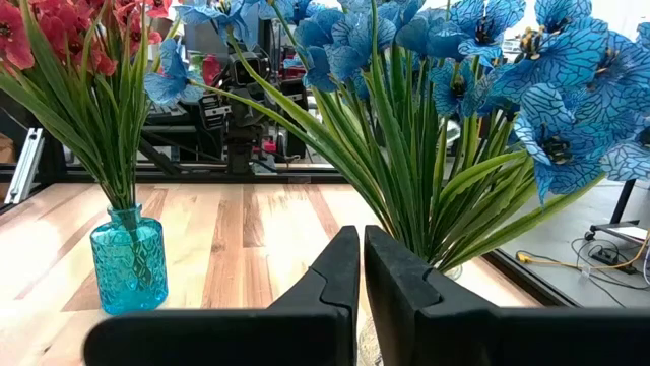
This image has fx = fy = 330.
With depth held fixed, what translation aligns the gripper with the blue blossom at (483, 26)? Roughly is fine.
right 56 millimetres, up 70 millimetres
Does the TCP fall short of the blue vase after 300 millimetres along its heading?
no
Tell me how much farther the gripper must advance to line up with the blue blossom at (483, 26). Roughly is fine.
about 62 millimetres
Say whether the arm needs to shift left or right to align with the blue vase.
left
